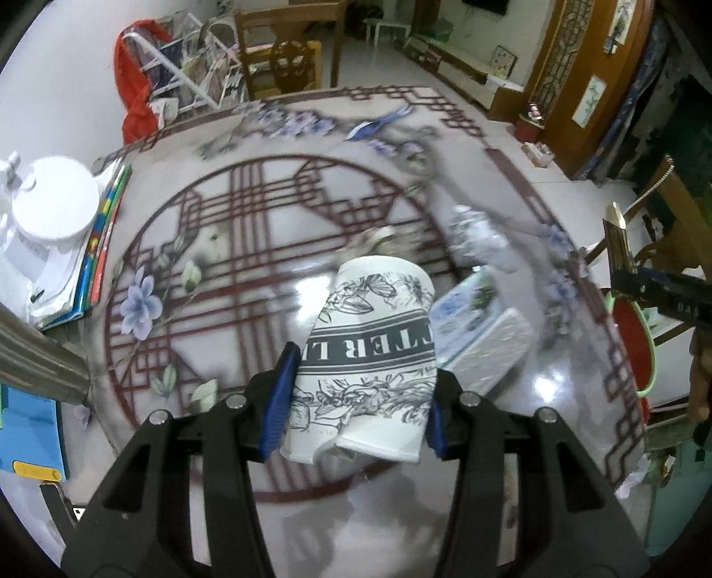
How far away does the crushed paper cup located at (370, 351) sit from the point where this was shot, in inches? The camera is 3.6 in from the crushed paper cup located at (370, 351).
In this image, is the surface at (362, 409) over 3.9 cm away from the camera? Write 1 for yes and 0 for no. 1
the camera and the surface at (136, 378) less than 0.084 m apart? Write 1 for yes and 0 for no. 0
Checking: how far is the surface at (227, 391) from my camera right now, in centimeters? About 21.7 cm.
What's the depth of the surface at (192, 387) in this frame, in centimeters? I'd say 21.4 cm.
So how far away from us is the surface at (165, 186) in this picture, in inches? 13.4 in or so.
